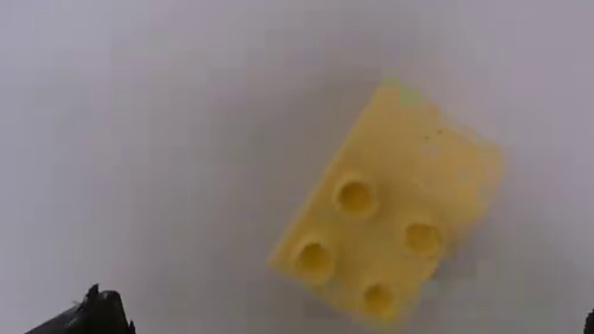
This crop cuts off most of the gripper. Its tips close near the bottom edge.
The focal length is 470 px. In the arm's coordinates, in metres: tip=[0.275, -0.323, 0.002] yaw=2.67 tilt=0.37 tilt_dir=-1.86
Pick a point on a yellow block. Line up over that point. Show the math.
Yellow block: pixel (374, 217)
Spot straight below the gripper: (357, 303)
Gap right in the image ≈ 0.003 m
Gap up in the image ≈ 0.020 m
Image right, in the arm's axes = (cos(yaw), sin(yaw)) = (cos(2.67), sin(2.67)) = (-0.891, 0.454)
Image up, in the arm's axes = (-sin(yaw), cos(yaw)) = (-0.454, -0.891)
Move = gap right × image right + gap up × image up = 0.003 × (-0.891, 0.454) + 0.020 × (-0.454, -0.891) = (-0.012, -0.016) m
Target = tip + move = (0.275, -0.323) + (-0.012, -0.016) = (0.263, -0.339) m
Distance to move = √((-0.012)² + (-0.016)²) = 0.02000 m
Already lined up (within 0.02 m)? 0.02000 ≥ 0.02, so no
